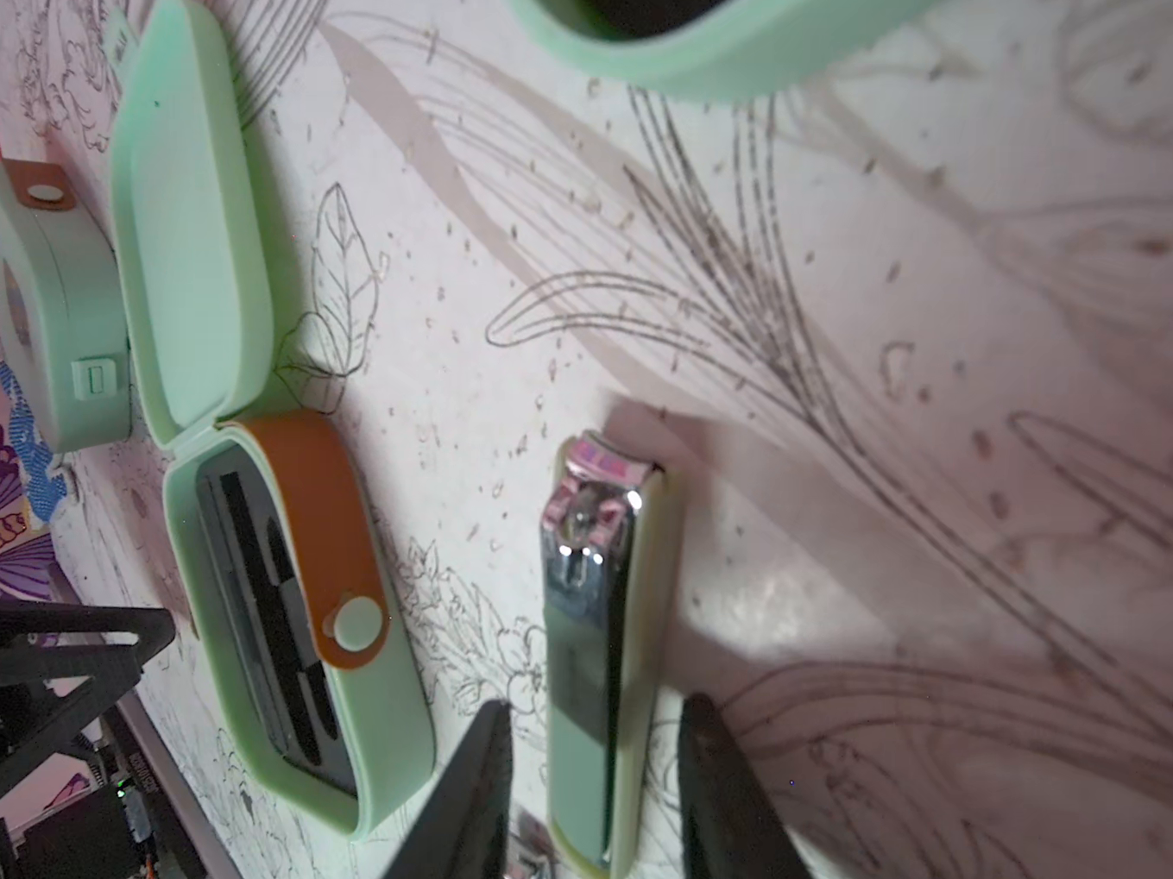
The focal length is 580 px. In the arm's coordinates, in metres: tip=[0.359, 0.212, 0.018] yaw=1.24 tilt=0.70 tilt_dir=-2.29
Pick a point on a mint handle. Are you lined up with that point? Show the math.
Mint handle: pixel (593, 614)
Going straight down, the gripper lands at: (604, 731)
Gap right in the image ≈ 0.001 m
Gap up in the image ≈ 0.022 m
Image right, in the arm's axes = (cos(yaw), sin(yaw)) = (cos(1.24), sin(1.24)) = (0.325, 0.946)
Image up, in the arm's axes = (-sin(yaw), cos(yaw)) = (-0.946, 0.325)
Move = gap right × image right + gap up × image up = 0.001 × (0.325, 0.946) + 0.022 × (-0.946, 0.325) = (-0.020, 0.008) m
Target = tip + move = (0.359, 0.212) + (-0.020, 0.008) = (0.339, 0.220) m
Distance to move = √((-0.020)² + 0.008²) = 0.022 m
Lined up (within 0.02 m)? 0.022 ≥ 0.02, so no
